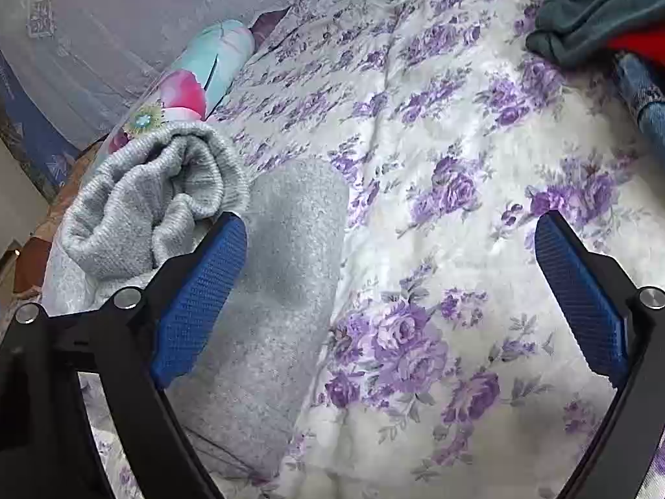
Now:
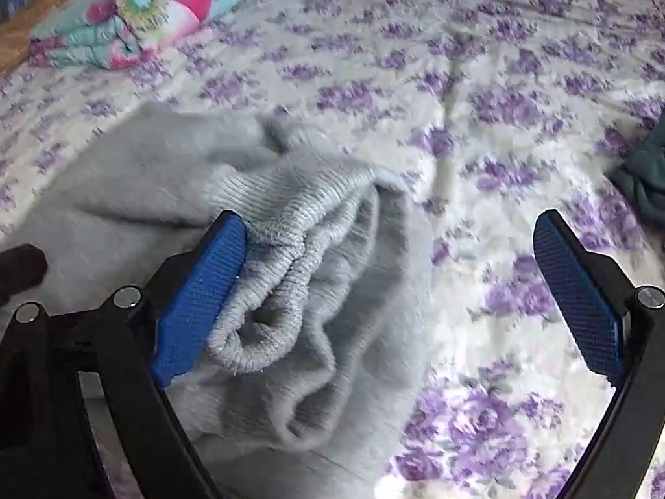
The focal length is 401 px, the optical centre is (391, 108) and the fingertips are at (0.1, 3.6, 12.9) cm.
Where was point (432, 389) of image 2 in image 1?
[355, 311]
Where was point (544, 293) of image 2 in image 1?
[463, 187]
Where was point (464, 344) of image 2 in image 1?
[387, 263]
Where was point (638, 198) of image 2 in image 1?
[554, 50]
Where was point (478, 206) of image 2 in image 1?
[403, 137]
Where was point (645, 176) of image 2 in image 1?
[553, 26]
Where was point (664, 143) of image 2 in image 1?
out of view
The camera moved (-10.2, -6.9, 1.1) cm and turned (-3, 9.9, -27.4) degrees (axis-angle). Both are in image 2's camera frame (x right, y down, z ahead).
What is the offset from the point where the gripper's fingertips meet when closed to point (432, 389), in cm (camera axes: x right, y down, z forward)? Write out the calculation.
Same point in image 1: (355, 311)
Lens distortion: too large to triangulate
Estimated depth ≈ 15.3 cm
Right of the camera ≈ 1.9 cm
Down from the camera ≈ 13.1 cm
Offset = (right, down, depth) - fingertips = (1.9, 13.1, 15.3) - (0.1, 3.6, 12.9) = (1.8, 9.5, 2.4) cm
Between the fingers? no
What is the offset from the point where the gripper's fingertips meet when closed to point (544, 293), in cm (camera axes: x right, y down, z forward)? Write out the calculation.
Same point in image 1: (463, 187)
Lens distortion: too large to triangulate
Estimated depth ≈ 19.4 cm
Right of the camera ≈ 8.5 cm
Down from the camera ≈ 10.3 cm
Offset = (right, down, depth) - fingertips = (8.5, 10.3, 19.4) - (0.1, 3.6, 12.9) = (8.4, 6.7, 6.5) cm
Between the fingers? no
